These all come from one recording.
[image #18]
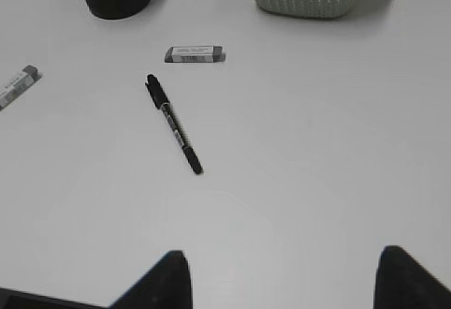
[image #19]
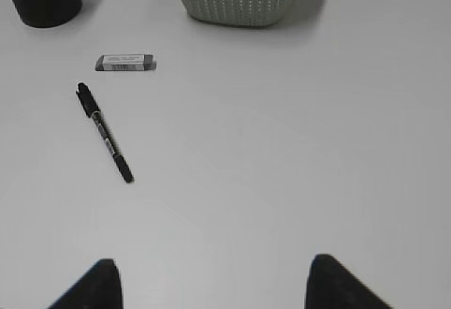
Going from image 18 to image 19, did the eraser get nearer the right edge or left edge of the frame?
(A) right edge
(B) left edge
B
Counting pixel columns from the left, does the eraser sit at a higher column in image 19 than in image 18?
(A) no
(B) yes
A
